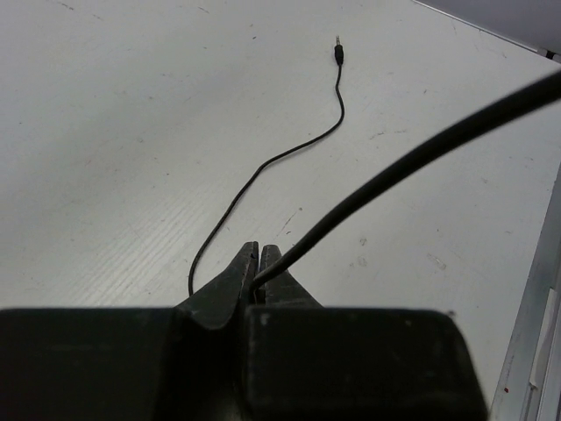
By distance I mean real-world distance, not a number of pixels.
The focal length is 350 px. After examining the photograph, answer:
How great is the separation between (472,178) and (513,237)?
0.178 ft

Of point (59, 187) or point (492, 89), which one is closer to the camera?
point (59, 187)

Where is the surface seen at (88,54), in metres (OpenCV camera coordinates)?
(-0.167, -0.144, 0.308)

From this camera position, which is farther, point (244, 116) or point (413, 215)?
point (244, 116)

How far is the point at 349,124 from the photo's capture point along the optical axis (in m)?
0.292

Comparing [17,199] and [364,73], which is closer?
[17,199]

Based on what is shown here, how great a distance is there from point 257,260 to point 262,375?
93mm

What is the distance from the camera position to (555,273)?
0.244m

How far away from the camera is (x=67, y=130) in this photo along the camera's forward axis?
0.261 metres

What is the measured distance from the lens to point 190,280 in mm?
209

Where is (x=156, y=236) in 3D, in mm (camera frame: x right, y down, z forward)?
(-76, 15, 223)

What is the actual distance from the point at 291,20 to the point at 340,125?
15.6cm

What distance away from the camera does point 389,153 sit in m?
0.280

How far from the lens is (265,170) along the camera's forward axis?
259mm

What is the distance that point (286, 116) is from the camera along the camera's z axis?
0.291 m

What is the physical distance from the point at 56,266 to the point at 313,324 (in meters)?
0.221

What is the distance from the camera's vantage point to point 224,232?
229 mm

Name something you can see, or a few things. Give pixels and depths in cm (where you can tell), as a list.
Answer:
- small plug (337, 53): 33.4 cm
- thin dark cord (264, 165)
